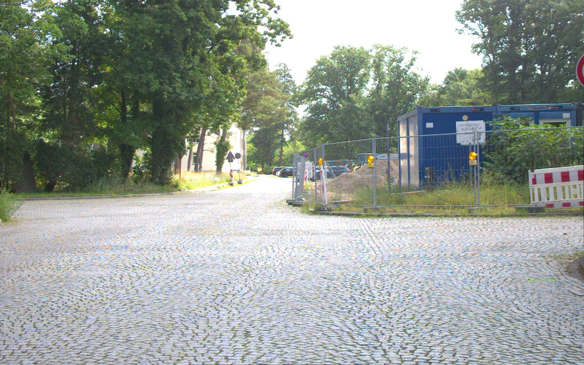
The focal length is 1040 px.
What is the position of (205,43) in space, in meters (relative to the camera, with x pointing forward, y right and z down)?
(60.33, -4.89, -7.77)

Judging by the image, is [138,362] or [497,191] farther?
[497,191]

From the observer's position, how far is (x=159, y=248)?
60.7 feet

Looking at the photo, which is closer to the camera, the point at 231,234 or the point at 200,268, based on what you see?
the point at 200,268

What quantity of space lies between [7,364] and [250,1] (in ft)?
203

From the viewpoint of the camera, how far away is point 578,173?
2456 cm

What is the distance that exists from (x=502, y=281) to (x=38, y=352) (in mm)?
7189

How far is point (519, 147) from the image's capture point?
100 feet

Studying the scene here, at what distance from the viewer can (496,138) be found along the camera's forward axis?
31.9 m

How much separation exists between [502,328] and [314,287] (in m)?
3.32

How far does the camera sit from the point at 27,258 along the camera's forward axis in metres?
16.7

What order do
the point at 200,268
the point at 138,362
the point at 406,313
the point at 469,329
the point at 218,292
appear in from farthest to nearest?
the point at 200,268, the point at 218,292, the point at 406,313, the point at 469,329, the point at 138,362

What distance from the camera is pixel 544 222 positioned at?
903 inches

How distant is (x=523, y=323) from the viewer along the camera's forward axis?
10.2 m

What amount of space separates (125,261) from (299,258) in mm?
2727

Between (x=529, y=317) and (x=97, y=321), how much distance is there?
424cm

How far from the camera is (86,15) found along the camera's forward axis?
58453 millimetres

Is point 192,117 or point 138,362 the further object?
point 192,117

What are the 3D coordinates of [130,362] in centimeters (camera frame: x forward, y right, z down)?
(789, -120, 138)

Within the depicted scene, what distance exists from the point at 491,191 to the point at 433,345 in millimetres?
19644

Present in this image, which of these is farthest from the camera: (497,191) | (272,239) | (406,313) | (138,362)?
(497,191)

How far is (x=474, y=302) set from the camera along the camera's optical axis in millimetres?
11428

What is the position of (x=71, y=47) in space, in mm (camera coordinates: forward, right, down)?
(54286, -11404, -6766)
